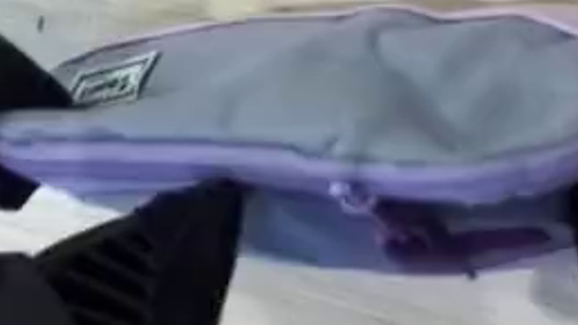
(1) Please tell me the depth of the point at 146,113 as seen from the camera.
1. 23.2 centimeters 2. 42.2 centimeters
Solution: 1
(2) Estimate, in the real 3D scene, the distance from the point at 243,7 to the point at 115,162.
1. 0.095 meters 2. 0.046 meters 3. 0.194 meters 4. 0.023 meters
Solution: 1
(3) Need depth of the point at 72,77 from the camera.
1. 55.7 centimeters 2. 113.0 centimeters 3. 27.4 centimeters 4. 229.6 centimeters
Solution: 3
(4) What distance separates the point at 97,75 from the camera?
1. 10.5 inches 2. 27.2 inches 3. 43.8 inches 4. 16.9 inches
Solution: 1
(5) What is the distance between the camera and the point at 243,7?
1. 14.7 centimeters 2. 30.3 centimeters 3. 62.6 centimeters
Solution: 2
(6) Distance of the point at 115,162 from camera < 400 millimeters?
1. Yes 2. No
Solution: 1
